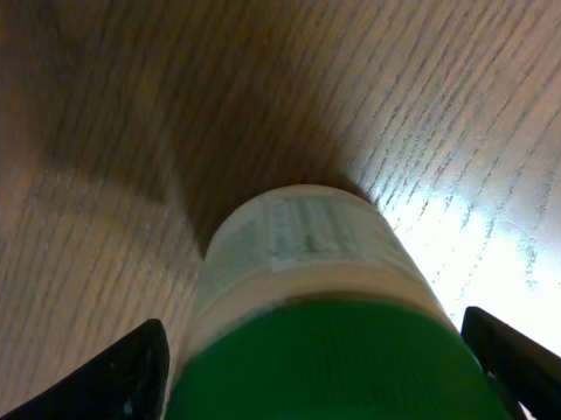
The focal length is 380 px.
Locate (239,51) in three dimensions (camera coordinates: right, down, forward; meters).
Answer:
(-0.012, -0.045, 0.108)

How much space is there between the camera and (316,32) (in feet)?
0.348

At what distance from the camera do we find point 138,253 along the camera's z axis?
133mm

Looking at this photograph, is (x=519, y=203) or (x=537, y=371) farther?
(x=519, y=203)

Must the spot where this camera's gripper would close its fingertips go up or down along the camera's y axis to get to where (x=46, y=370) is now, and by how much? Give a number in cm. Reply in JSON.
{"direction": "down", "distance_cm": 2.8}

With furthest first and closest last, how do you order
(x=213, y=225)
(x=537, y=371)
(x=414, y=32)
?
(x=213, y=225)
(x=414, y=32)
(x=537, y=371)

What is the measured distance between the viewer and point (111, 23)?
0.104m

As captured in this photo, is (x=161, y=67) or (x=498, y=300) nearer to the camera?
(x=161, y=67)

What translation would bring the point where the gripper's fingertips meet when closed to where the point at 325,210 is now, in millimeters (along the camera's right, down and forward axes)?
(6, -34, 9)

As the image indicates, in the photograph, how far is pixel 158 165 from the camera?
4.74 inches

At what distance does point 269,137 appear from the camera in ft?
0.387

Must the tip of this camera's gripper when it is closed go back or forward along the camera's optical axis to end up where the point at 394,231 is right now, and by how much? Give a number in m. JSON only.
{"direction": "forward", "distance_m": 0.038}

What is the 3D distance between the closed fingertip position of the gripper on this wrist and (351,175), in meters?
0.057

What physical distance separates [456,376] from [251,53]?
0.308 ft

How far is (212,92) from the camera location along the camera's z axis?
0.112 metres

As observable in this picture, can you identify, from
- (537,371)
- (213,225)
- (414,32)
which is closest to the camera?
(537,371)

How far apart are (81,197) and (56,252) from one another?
2.3 cm

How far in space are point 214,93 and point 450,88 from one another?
7.2 cm

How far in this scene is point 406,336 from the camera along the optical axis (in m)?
0.062

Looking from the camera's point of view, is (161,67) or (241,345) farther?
(161,67)

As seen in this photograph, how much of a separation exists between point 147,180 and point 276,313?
7.5 cm

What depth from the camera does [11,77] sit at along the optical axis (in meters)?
0.109

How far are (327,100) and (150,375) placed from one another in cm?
8.7

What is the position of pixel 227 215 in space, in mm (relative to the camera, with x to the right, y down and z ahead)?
(-17, 2, 128)

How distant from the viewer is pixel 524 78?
0.369ft

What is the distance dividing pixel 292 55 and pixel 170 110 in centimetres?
3.9

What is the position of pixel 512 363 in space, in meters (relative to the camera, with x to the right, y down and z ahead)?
(0.044, 0.029, 0.069)
